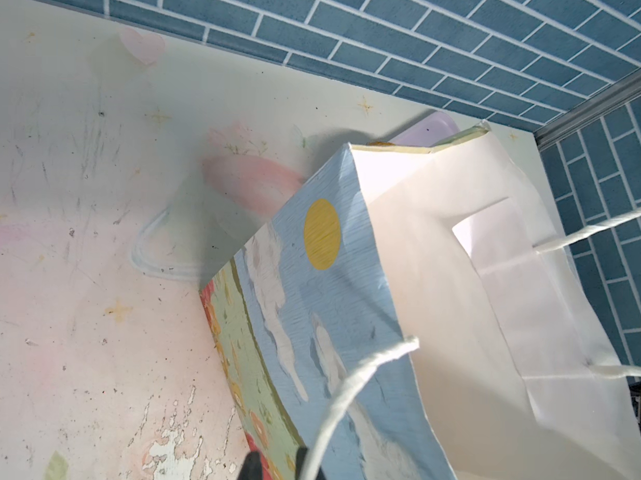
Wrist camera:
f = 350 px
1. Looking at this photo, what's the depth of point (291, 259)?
roughly 18.4 cm
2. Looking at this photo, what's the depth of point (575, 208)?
roughly 82.3 cm
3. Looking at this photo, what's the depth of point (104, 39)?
roughly 40.3 cm
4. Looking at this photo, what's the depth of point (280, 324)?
roughly 20.8 cm
